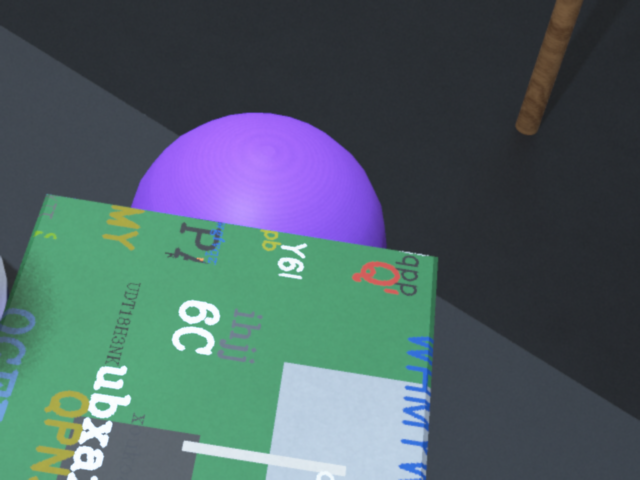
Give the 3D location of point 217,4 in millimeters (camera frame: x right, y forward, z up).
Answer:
(-133, 1551, 305)

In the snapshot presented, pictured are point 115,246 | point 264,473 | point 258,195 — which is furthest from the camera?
point 258,195

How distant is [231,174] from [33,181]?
11.3 centimetres

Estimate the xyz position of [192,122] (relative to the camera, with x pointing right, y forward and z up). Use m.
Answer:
(-0.149, 1.400, 0.137)

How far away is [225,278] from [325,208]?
0.14m

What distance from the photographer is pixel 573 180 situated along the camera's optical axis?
1.41m

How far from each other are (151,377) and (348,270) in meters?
0.04

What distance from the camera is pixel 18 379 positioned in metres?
0.16

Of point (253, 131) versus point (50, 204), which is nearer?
point (50, 204)

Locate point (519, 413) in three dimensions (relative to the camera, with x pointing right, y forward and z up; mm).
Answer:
(60, 359, -52)

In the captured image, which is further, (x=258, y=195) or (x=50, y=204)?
(x=258, y=195)

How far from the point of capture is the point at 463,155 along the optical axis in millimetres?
1418

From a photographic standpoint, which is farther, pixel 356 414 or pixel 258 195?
pixel 258 195

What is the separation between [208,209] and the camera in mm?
307

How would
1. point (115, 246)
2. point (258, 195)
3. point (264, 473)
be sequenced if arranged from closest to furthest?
point (264, 473) < point (115, 246) < point (258, 195)

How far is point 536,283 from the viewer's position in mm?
1299

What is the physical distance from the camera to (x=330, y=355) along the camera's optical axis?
0.554 ft

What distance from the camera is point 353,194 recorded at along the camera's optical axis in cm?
32.0

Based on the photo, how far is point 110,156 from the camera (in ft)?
1.34

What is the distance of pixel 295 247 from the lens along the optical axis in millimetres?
182

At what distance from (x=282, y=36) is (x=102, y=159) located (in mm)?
1141

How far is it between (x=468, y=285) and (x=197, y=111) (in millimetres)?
386
